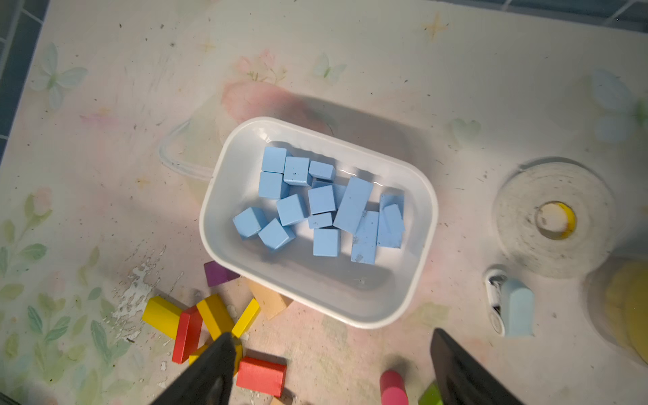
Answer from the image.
does the pale blue gadget fall within 13 cm of gripper tips
Write 1 for yes and 0 for no. 0
Please find the distance between the blue blocks and the gripper's fingertips. Answer in cm. Number only. 20.3
how far to the white tub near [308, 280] from the fingertips
Answer in cm. Number only. 20.2
How far the fingers are from the tape roll, in cm? Number only. 32.1
